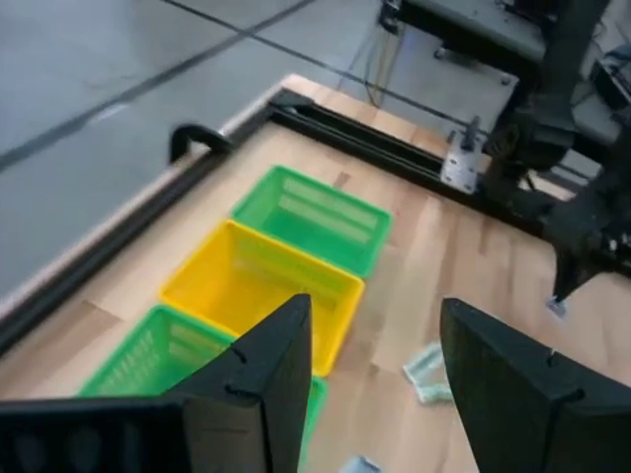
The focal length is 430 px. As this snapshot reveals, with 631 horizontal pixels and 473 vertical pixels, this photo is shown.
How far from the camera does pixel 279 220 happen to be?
52.3 centimetres

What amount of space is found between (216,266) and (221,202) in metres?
0.123

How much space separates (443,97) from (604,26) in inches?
98.51

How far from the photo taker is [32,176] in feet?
5.410

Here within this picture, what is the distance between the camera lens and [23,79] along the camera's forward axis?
206.2 cm

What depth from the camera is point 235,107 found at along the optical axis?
2271 mm

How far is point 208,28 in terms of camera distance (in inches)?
113.02

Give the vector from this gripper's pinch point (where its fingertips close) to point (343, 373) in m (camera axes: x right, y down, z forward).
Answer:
(0.010, 0.109, 0.290)

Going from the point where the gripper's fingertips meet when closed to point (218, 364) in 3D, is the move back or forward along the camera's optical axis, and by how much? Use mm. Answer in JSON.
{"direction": "back", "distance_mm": 39}

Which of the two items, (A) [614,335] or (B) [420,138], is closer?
(A) [614,335]

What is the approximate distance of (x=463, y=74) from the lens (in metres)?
3.251

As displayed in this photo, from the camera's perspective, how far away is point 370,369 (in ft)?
1.337

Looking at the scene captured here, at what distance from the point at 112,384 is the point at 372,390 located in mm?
218

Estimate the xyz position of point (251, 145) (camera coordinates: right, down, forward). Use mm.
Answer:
(-90, -130, 617)

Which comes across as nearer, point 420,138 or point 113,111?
point 420,138

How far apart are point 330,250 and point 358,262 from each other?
1.40 inches

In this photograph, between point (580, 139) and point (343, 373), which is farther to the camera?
point (580, 139)

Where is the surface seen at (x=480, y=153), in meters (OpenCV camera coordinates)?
(0.282, -0.143, 0.711)

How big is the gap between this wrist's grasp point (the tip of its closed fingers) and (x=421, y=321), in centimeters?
37.5

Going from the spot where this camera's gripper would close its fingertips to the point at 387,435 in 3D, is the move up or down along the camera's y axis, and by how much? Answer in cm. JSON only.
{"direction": "down", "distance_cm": 15.4}

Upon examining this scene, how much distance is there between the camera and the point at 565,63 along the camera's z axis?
1.672 feet

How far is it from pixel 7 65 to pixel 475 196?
2.390 m

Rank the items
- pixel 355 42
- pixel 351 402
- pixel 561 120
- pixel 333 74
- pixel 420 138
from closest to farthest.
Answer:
1. pixel 351 402
2. pixel 561 120
3. pixel 420 138
4. pixel 333 74
5. pixel 355 42

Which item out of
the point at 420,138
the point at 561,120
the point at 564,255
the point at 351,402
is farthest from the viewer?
the point at 420,138

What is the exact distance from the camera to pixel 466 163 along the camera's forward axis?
67.5cm

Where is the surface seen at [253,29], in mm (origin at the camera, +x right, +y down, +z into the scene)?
(-435, -1452, 3021)

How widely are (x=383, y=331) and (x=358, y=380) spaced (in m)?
0.065
